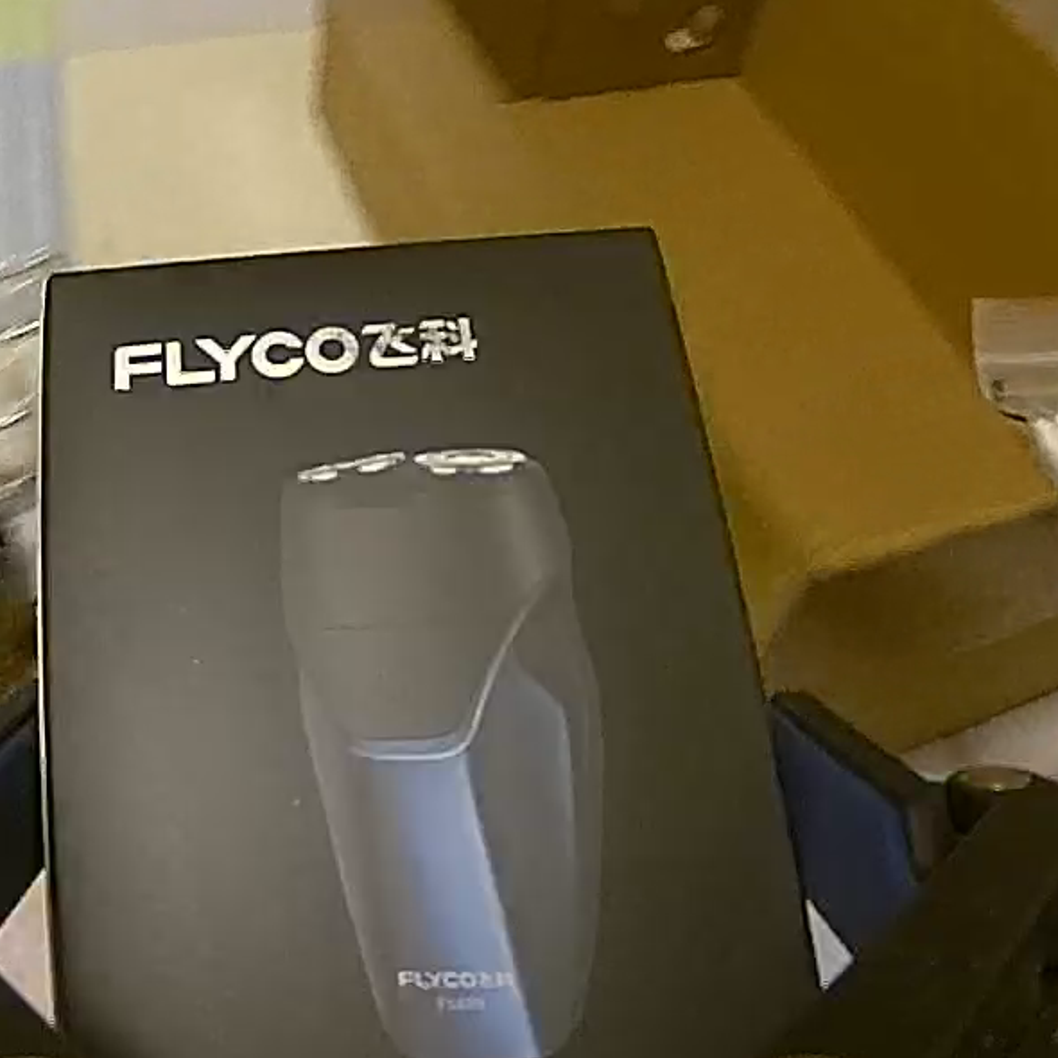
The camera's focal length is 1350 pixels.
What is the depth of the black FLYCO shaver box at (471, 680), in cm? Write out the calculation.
Actual size ≈ 7.5 cm
Endpoints: (44, 707), (753, 663)
Size in pixels = √((753 - 44)² + (707 - 663)²) = 710 px
Distance from the camera = focal length × actual size / size in pixels = 1350 × 7.5 / 710 = 14.3 cm
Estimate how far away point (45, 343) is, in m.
0.153
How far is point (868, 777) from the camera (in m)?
0.118
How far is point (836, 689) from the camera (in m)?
0.314
